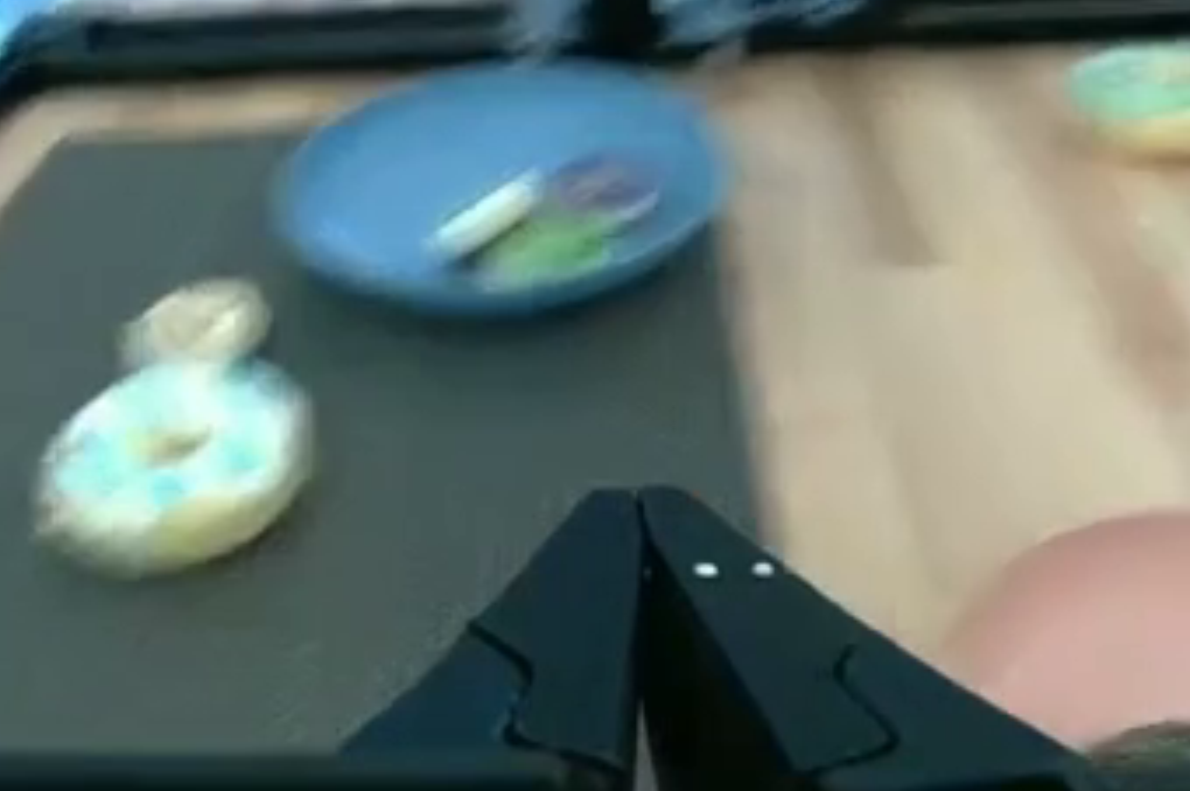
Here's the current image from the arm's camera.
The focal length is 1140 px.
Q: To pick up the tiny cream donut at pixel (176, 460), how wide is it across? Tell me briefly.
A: Best guess: 86 mm.
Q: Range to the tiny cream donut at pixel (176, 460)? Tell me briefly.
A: Around 373 mm.
